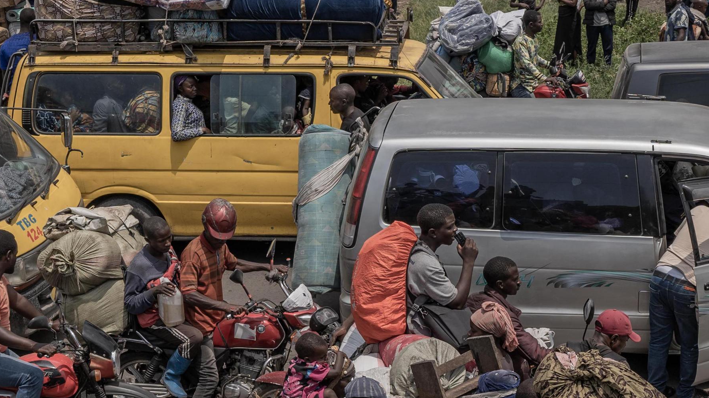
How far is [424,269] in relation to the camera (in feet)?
23.0

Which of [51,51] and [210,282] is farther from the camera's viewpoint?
[51,51]

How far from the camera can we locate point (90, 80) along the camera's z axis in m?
10.3

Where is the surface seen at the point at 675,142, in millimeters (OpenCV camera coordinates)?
(2130, -379, 7729)

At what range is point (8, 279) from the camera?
808 cm

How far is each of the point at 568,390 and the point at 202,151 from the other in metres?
5.78

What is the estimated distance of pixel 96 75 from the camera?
10319 millimetres

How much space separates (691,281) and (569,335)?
94cm

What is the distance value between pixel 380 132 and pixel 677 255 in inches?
85.3

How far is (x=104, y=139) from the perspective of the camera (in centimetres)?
1033

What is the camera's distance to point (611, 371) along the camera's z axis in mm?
5068

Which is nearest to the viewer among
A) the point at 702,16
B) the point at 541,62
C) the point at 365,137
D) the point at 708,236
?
the point at 708,236

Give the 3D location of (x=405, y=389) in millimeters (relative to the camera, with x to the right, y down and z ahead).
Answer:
(262, 985, 6065)

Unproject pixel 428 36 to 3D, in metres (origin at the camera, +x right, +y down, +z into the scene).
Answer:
(0.92, -2.00, 14.71)

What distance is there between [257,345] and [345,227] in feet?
3.37

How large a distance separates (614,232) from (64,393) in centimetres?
363

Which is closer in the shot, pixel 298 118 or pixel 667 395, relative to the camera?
pixel 667 395

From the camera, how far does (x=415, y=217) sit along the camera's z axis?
311 inches

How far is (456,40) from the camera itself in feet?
38.4

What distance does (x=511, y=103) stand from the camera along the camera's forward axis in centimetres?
857

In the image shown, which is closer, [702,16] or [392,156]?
[392,156]

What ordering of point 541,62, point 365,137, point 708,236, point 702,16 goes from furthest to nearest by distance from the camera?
point 702,16
point 541,62
point 365,137
point 708,236

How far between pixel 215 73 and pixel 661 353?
15.1ft
